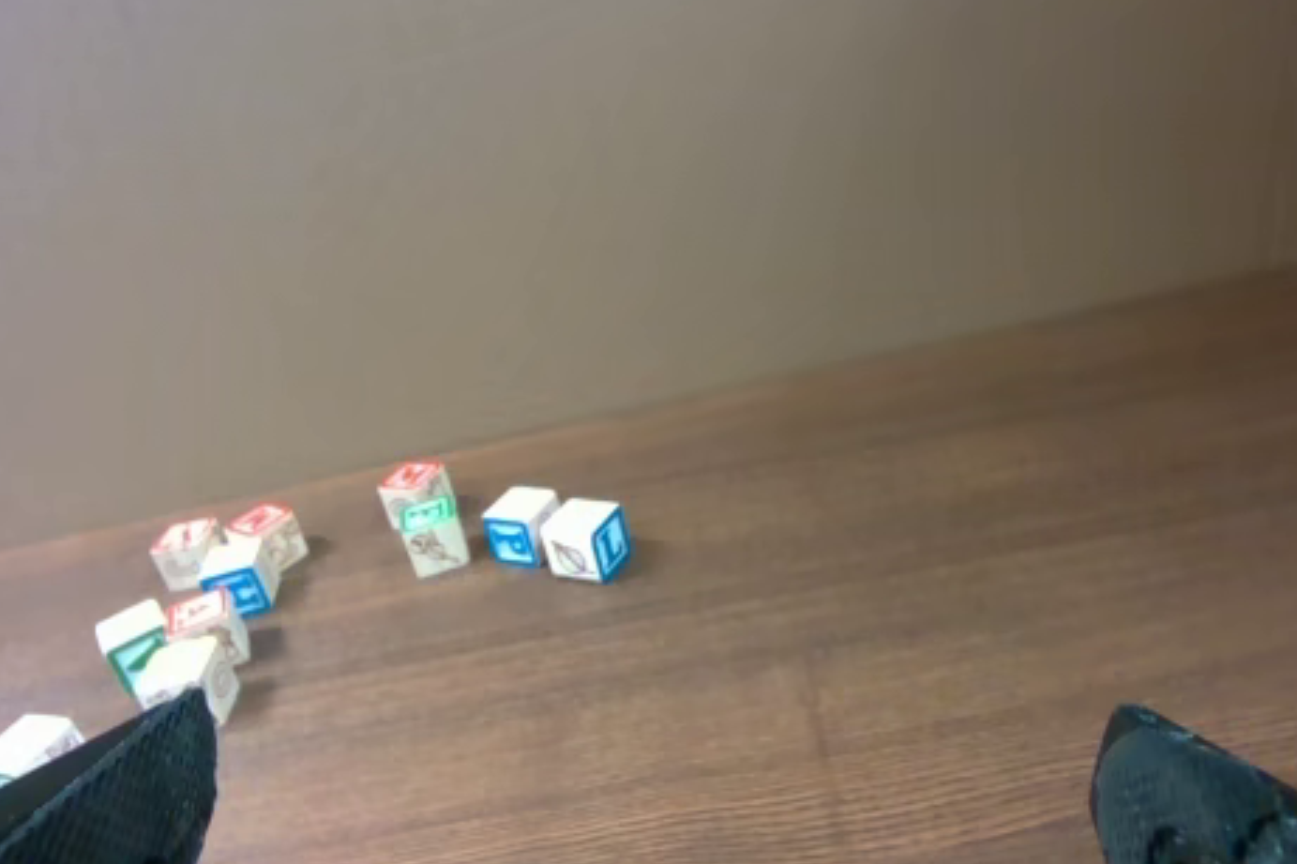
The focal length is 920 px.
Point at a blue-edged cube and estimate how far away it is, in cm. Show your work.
Pixel: (524, 505)
Opposite edges: (507, 560), (528, 487)
Span in the image = sqrt((528 - 507)^2 + (560 - 487)^2) = 76 px
Actual span: about 4.0 cm
Depth = focal length * actual span / span in the image = 920 * 4.0 / 76 = 48.4 cm
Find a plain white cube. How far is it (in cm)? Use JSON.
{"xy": [40, 735], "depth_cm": 38.5}
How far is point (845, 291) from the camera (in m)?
0.62
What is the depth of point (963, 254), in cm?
61.4
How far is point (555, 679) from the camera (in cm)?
39.8
